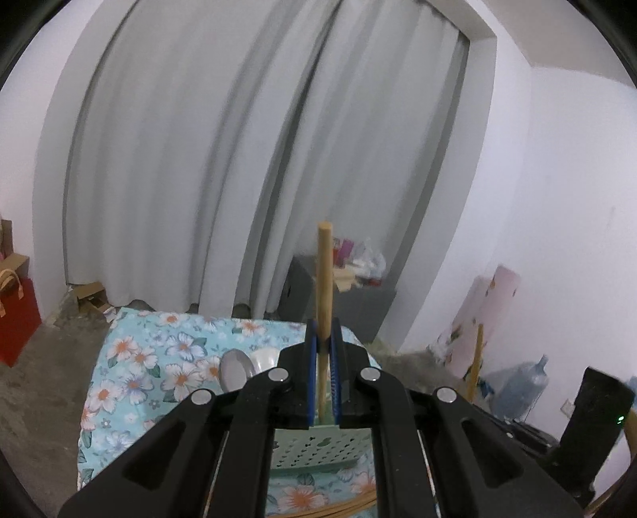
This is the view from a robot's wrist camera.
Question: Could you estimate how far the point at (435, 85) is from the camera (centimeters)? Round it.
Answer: 111 cm

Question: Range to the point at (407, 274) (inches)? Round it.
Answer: 58 in

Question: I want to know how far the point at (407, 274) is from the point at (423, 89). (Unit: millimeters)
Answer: 1209 mm

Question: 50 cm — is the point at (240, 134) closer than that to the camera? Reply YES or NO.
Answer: NO

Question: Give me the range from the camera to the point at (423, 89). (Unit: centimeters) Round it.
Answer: 111 cm

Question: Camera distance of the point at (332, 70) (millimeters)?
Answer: 839 mm

